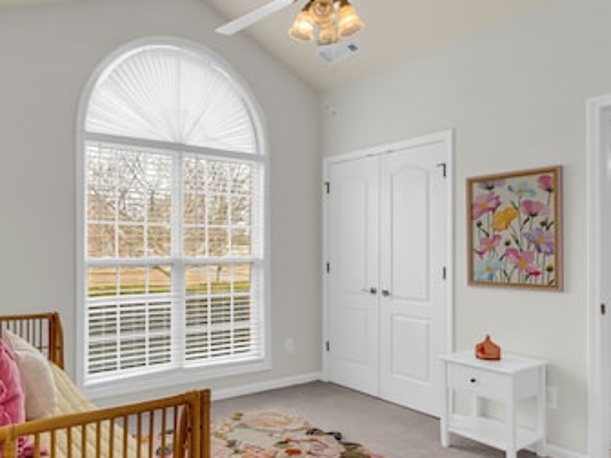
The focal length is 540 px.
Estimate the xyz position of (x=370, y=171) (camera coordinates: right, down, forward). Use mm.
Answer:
(502, -463, 4506)

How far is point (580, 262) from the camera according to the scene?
3213 millimetres

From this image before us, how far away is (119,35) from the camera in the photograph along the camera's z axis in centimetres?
377

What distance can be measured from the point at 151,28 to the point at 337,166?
75.2 inches

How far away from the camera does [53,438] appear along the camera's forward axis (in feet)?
3.95

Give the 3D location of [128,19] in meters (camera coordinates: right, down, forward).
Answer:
(-1.30, -1.52, 3.82)

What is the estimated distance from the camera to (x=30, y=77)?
336 cm

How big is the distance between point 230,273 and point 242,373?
839mm

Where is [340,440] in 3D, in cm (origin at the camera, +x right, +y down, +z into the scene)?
(21, 134, 340)

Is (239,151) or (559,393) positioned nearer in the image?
(559,393)

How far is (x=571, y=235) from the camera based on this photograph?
3.26m

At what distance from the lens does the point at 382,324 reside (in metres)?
4.38

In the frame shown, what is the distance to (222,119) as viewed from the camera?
4.38 metres

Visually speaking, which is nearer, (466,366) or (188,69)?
(466,366)

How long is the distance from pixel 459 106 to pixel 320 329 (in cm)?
226

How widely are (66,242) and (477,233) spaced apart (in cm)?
274

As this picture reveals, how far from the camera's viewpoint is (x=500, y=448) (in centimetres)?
310

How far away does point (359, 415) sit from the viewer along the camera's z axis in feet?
13.0

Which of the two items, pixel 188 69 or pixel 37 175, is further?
pixel 188 69

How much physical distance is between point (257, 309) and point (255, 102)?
5.74 ft

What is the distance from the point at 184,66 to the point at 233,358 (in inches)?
94.2
